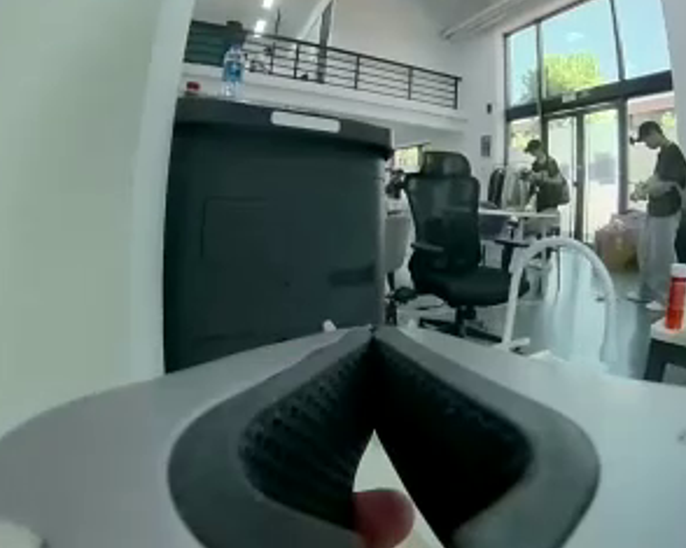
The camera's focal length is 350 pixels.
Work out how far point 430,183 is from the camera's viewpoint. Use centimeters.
Roughly 198.5 centimeters.
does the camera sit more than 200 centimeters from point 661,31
Yes.
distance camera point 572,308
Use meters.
2.786 meters from the camera.
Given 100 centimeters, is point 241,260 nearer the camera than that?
Yes.
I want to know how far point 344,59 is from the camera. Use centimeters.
Maybe 571.7 centimeters.
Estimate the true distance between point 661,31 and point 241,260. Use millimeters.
The distance is about 6145 millimeters.
